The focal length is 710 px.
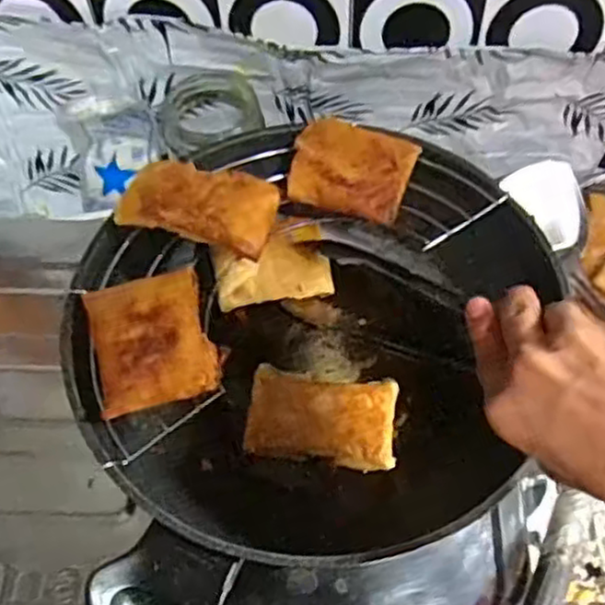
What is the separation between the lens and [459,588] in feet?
1.506

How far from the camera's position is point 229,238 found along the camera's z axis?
1.467 feet

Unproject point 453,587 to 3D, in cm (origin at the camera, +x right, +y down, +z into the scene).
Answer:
(10.0, 18.8, 46.0)

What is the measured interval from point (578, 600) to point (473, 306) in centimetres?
30.7

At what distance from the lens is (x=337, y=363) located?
20.19 inches

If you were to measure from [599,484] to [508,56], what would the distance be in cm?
36.4

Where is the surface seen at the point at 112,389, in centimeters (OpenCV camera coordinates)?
(-10.6, 4.9, 40.0)

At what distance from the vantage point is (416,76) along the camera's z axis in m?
0.573

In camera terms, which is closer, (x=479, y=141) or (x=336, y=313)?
(x=336, y=313)

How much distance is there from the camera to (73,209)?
2.423ft

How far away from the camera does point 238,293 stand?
0.515m

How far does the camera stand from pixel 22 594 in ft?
1.523

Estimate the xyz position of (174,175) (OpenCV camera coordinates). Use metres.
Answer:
(-0.083, -0.082, 0.470)

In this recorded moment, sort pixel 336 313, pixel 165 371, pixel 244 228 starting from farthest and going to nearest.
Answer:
pixel 336 313, pixel 244 228, pixel 165 371

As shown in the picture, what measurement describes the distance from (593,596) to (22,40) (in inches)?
24.69

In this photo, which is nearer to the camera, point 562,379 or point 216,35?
point 562,379

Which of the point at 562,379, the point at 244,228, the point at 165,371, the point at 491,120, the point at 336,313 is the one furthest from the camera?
the point at 491,120

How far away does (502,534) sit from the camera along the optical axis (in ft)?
1.557

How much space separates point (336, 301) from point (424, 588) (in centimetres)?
21.3

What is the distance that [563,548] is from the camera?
1.442ft

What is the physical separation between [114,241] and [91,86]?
8.04 inches

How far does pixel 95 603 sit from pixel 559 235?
46.9 centimetres

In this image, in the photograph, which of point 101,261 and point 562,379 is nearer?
point 562,379
